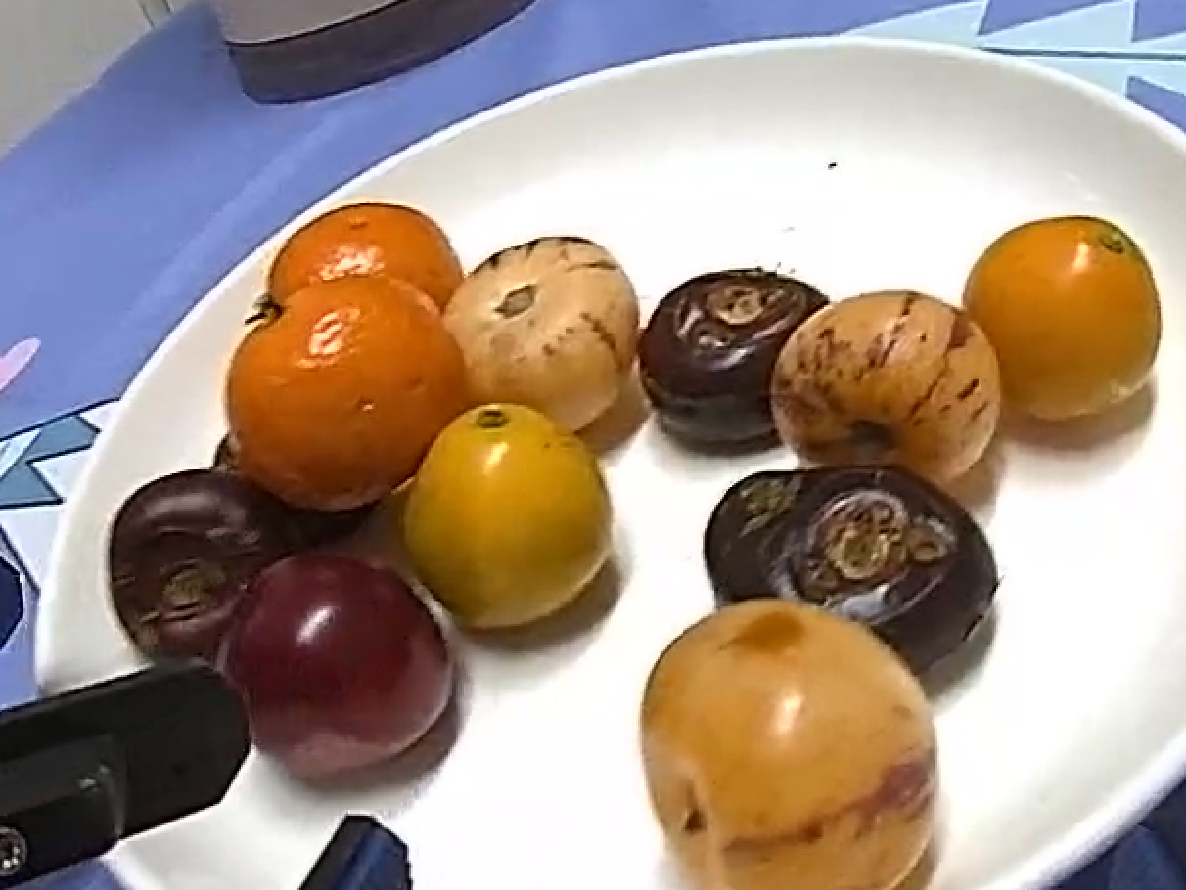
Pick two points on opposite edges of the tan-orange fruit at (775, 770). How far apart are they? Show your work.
Physical span ≈ 3.9 cm
Opposite edges: (647, 775), (939, 765)
Span in pixels = √((939 - 647)² + (775 - 765)²) = 292 px
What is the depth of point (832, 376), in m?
0.200
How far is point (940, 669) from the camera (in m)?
0.197
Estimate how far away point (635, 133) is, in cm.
31.1
